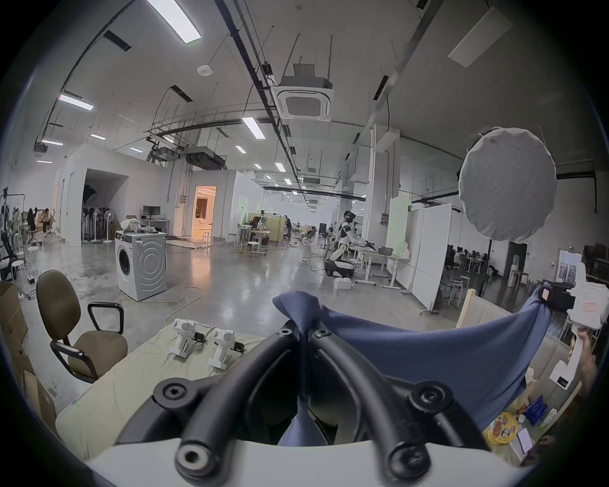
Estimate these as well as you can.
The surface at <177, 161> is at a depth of 5.56 m.
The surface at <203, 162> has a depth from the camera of 5.65 m.
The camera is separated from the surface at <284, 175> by 7.42 m.
